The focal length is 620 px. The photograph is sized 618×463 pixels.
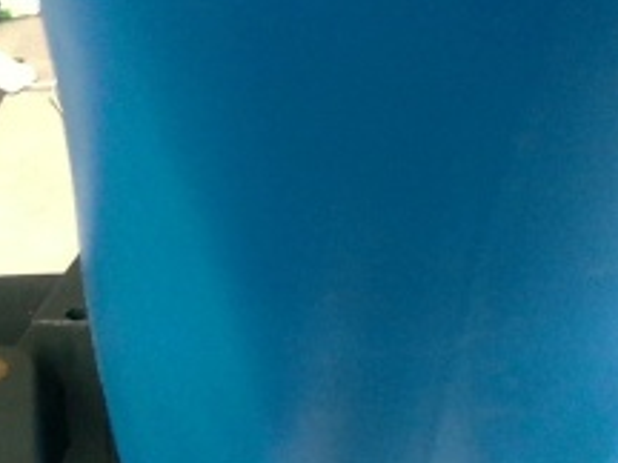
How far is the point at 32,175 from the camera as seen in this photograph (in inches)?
54.14

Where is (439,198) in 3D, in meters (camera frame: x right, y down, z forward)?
(0.009, -0.002, 0.045)

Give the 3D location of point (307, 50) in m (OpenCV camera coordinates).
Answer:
(0.000, -0.012, 0.039)

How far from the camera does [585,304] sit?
0.172ft

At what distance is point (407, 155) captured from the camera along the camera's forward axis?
1.69 inches

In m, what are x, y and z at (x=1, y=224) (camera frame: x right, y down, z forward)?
(-0.647, -0.015, 1.256)

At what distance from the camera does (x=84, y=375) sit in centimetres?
7.9

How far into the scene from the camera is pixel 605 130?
44mm

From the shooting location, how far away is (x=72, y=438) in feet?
0.26

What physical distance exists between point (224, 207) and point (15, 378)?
43 millimetres

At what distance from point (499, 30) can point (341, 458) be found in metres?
0.04

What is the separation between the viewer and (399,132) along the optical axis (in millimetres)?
42

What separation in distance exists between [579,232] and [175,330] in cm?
3.3

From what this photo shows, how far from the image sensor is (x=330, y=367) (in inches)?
2.06

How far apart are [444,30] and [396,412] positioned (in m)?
0.03

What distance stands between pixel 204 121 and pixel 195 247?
0.01m

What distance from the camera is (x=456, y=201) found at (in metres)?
0.04
